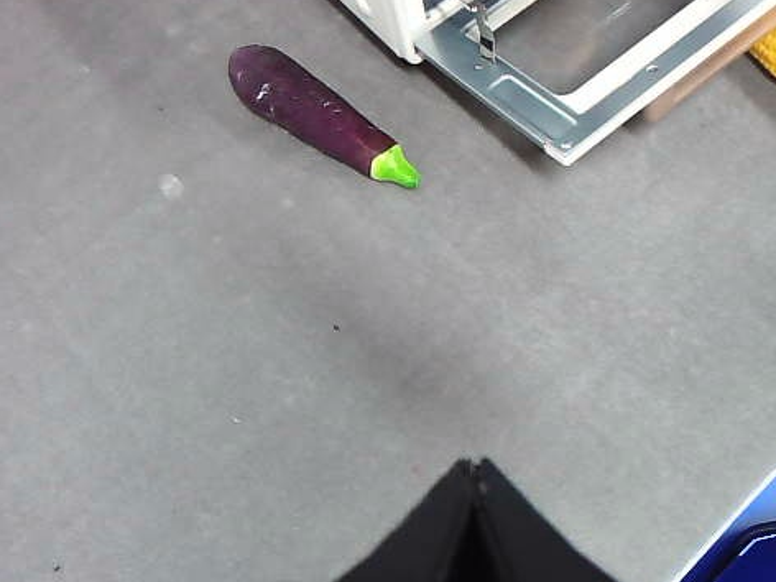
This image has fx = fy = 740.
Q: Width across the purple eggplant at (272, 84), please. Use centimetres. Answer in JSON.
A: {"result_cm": 3.9}
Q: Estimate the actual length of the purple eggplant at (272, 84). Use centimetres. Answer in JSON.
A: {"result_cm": 16.5}
